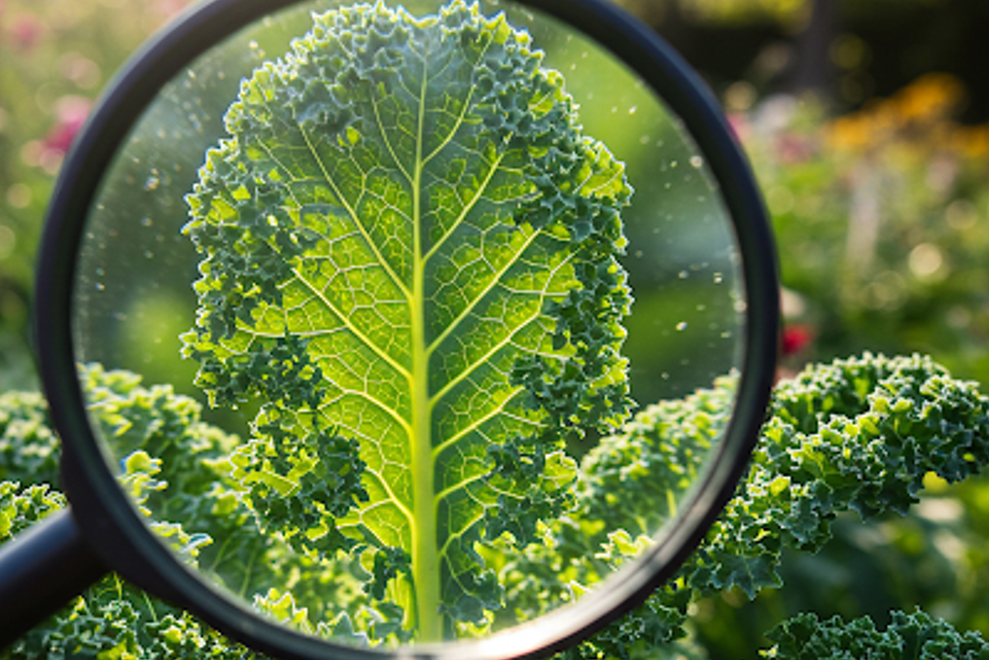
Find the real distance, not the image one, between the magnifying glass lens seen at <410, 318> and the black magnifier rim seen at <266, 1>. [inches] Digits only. 2.3
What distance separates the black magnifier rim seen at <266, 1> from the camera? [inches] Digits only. 7.6
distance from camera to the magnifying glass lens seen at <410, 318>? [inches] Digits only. 9.1
